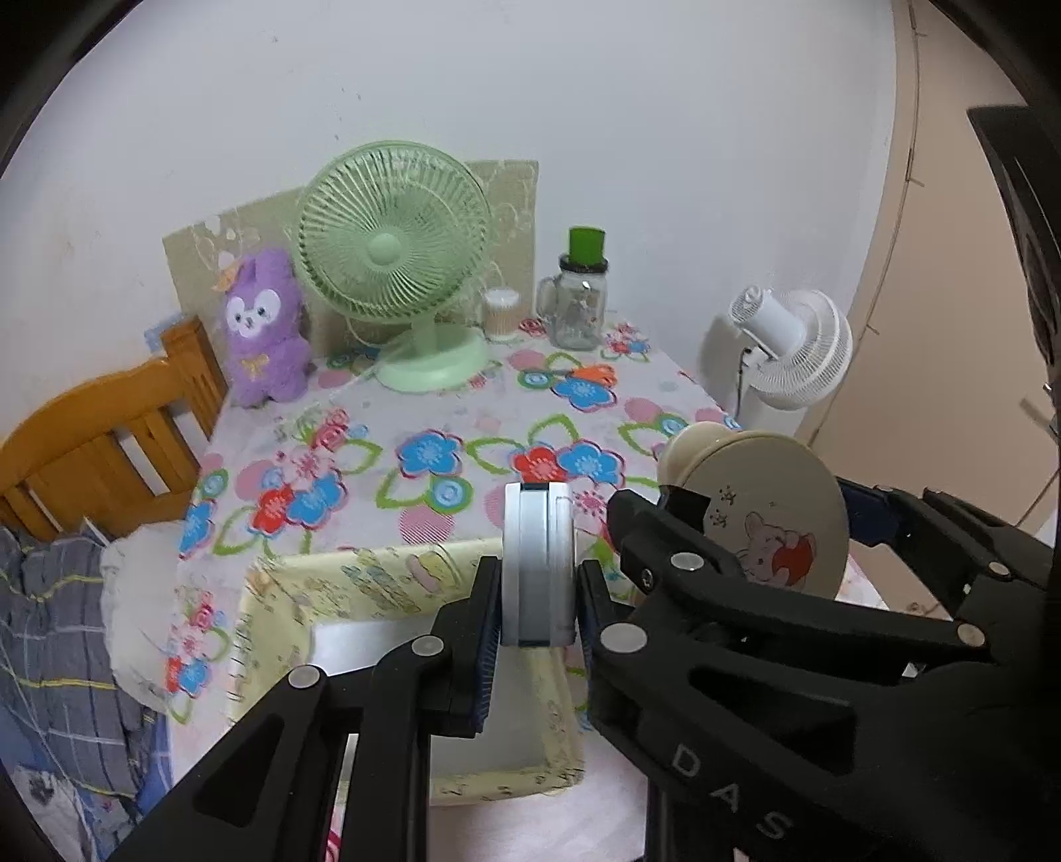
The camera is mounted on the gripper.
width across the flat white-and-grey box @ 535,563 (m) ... 0.019
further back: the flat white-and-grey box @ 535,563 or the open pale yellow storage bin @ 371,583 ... open pale yellow storage bin
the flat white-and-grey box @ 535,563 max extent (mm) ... 44
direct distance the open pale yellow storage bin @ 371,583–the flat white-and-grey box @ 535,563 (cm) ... 19.0
